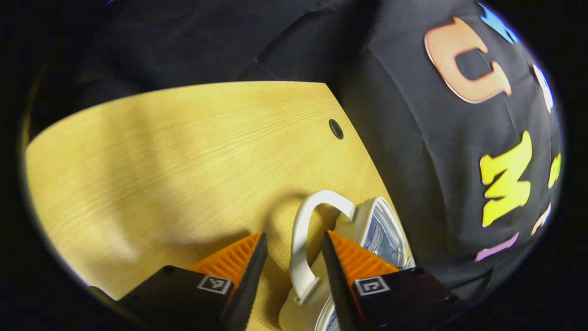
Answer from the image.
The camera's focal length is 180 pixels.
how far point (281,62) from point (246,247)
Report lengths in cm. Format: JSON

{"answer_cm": 58.8}

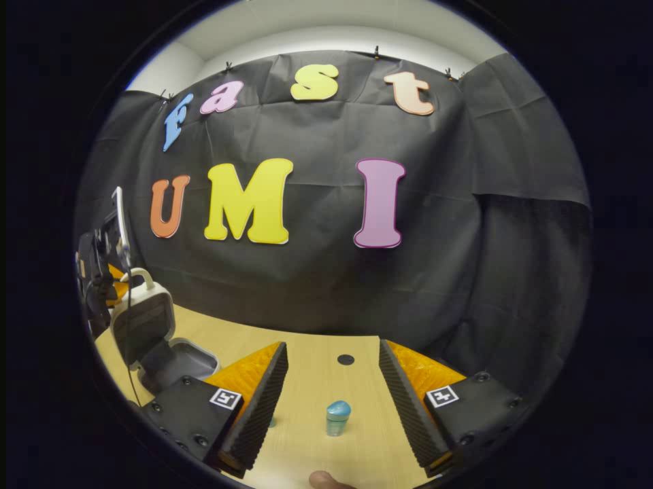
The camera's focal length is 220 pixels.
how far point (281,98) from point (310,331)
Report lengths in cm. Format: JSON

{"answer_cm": 102.5}

